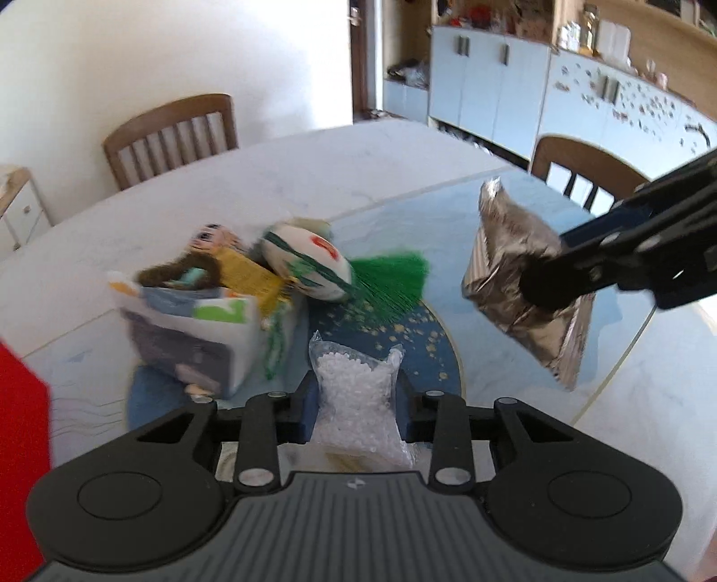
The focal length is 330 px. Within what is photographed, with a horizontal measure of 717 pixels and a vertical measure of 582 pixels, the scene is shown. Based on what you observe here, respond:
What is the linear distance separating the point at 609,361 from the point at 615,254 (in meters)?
0.19

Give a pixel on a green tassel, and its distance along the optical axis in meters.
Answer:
(394, 282), 0.276 meters

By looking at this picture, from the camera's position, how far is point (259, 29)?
0.84 metres

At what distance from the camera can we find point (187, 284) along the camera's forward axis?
206mm

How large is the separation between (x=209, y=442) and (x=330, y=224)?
28.9 cm

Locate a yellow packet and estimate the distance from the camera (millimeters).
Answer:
(251, 278), 240 millimeters

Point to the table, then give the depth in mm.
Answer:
[314, 179], 411 mm

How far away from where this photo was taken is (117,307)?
18.2cm

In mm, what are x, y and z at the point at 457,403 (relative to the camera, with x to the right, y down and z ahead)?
(30, 31, 93)

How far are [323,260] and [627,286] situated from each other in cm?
17.1

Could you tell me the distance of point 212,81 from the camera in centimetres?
89.0

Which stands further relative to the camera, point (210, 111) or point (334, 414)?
point (210, 111)

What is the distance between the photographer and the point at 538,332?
5.21 inches

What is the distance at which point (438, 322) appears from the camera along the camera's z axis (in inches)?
9.84

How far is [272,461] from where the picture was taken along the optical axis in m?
0.07

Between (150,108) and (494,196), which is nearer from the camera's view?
(494,196)

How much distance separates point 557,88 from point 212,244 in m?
2.05

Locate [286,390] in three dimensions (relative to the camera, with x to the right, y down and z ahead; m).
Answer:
(-0.047, 0.060, 0.212)

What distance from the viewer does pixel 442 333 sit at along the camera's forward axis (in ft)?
0.80

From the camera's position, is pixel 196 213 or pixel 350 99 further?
pixel 350 99
